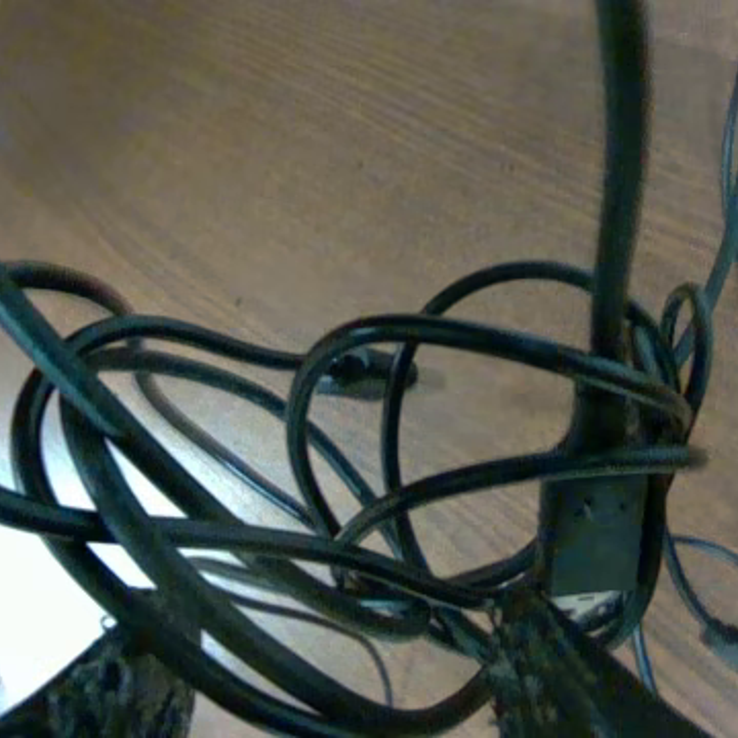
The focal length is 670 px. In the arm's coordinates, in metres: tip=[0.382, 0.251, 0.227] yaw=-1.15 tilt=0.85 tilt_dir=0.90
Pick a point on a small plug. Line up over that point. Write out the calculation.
Small plug: at (726, 642)
Spot straight below the gripper: (602, 587)
Error right in the picture: about 0.046 m
Error up in the picture: about -0.020 m
Picture right, in the arm's axes = (cos(yaw), sin(yaw)) = (cos(-1.15), sin(-1.15)) = (0.408, -0.913)
Picture up, in the arm's axes = (-sin(yaw), cos(yaw)) = (0.913, 0.408)
Move = error right * picture right + error up * picture up = 0.046 * (0.408, -0.913) + (-0.020) * (0.913, 0.408) = (0.001, -0.050) m
Goal = tip + move = (0.382, 0.251) + (0.001, -0.050) = (0.383, 0.201) m
Distance to move = sqrt(0.001^2 + (-0.050)^2) = 0.050 m
Lined up already (within 0.02 m)? 0.050 >= 0.02, so no
